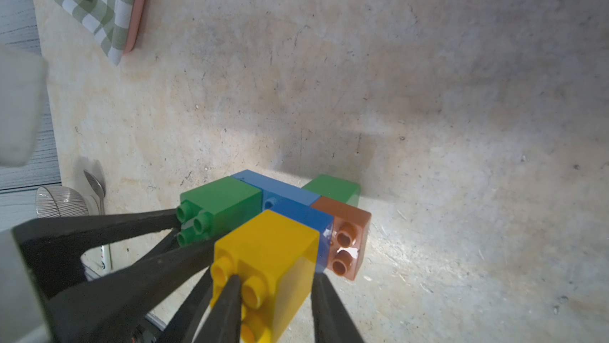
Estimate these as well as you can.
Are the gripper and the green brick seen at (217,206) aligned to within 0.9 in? No
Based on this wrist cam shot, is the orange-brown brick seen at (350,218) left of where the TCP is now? No
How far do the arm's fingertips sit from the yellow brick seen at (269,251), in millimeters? 14 mm
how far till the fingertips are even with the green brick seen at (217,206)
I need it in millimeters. 33 mm
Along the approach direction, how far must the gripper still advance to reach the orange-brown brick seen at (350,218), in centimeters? 3.0 cm
